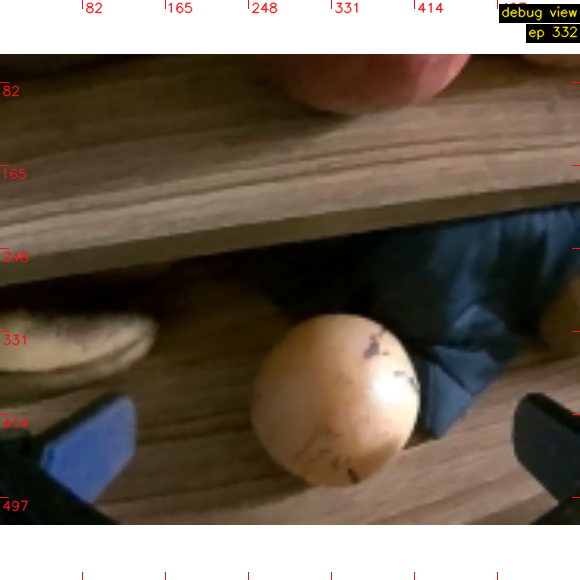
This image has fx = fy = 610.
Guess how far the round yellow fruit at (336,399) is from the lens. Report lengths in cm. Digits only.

15.8

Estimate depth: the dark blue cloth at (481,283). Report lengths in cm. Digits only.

18.0

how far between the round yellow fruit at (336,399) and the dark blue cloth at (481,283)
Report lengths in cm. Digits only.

6.0

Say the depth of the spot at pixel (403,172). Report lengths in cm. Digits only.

14.7

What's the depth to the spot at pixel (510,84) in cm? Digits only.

16.5

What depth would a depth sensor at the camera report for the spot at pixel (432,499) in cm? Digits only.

17.8

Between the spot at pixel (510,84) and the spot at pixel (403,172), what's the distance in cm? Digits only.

5.2

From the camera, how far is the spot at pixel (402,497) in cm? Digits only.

17.8

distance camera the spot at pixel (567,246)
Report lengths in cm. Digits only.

18.0

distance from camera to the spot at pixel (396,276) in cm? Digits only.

17.7

